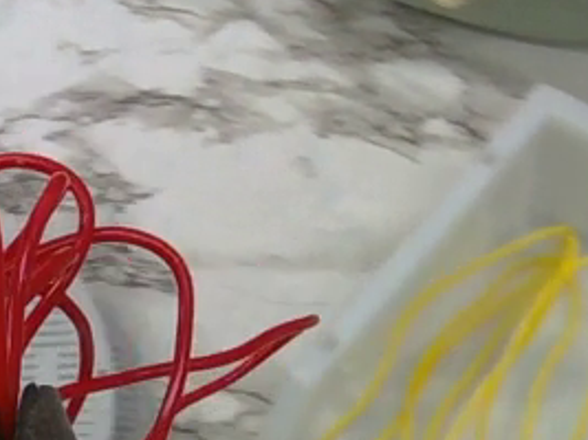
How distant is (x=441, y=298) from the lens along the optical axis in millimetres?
426

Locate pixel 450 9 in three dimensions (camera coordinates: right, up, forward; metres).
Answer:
(0.065, 0.093, 0.461)

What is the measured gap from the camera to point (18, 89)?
0.509m

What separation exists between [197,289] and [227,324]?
2.3 centimetres

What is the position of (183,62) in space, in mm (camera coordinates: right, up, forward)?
(-58, 81, 501)

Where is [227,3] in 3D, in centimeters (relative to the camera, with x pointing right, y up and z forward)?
(-3.6, 11.3, 51.3)

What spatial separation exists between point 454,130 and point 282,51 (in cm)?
9.3

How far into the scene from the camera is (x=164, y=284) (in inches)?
17.63

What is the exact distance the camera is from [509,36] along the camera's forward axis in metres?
0.481

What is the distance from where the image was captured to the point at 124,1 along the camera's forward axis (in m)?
0.524

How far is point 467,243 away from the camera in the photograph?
0.378 m

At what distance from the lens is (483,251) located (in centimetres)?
39.5

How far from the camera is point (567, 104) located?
373mm

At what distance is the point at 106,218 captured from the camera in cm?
46.7
